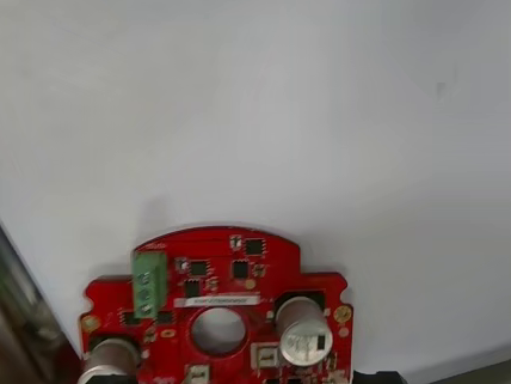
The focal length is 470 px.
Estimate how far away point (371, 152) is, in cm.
14.5
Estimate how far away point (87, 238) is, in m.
0.149
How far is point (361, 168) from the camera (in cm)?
14.6
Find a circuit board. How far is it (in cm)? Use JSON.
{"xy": [211, 292], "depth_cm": 15.3}
